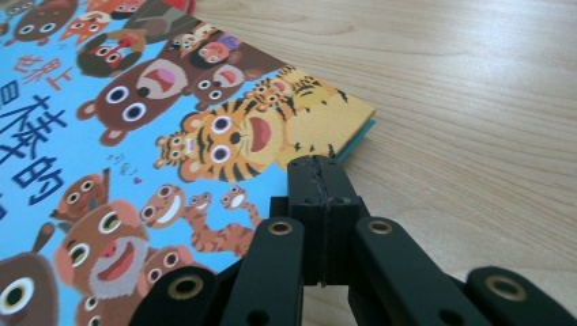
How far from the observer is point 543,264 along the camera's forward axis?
104 mm

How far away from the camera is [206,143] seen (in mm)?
125

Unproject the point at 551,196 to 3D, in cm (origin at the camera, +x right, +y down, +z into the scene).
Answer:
(10.3, 1.3, 11.5)

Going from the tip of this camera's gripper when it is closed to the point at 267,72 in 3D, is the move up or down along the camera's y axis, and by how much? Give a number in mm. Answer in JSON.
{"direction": "up", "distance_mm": 50}

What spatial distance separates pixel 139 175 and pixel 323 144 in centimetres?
7.6

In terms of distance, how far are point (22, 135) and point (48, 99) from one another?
0.02 meters

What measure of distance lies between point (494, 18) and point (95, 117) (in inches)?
8.77

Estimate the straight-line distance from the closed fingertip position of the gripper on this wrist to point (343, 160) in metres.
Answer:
0.03

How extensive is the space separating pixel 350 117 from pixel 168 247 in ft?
0.28

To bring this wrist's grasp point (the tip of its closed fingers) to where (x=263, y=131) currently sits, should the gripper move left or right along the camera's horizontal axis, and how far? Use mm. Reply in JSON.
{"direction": "left", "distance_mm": 19}

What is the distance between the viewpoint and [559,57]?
14.8cm

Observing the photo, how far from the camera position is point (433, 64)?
0.518ft

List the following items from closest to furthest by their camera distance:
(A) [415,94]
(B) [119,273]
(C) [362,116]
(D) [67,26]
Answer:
(B) [119,273] < (C) [362,116] < (A) [415,94] < (D) [67,26]

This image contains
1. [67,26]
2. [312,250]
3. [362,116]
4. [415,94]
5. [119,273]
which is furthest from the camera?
[67,26]

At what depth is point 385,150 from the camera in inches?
5.34

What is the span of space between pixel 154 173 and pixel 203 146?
2.3 centimetres

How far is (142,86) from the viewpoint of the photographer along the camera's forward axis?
15.0 cm

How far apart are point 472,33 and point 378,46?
2.06 inches

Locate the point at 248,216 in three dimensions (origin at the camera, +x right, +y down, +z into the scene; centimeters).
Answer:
(-1.4, 1.9, 10.5)

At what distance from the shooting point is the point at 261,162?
0.382ft

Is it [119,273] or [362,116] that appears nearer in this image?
[119,273]

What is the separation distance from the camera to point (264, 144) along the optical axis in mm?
120

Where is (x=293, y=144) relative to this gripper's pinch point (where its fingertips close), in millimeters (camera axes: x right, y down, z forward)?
(-7, -14, 6)

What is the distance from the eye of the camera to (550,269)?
10.2 centimetres

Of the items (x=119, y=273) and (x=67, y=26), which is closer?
(x=119, y=273)

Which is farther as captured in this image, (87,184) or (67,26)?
(67,26)

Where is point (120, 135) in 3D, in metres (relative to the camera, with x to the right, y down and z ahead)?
(-0.076, -0.013, 0.134)
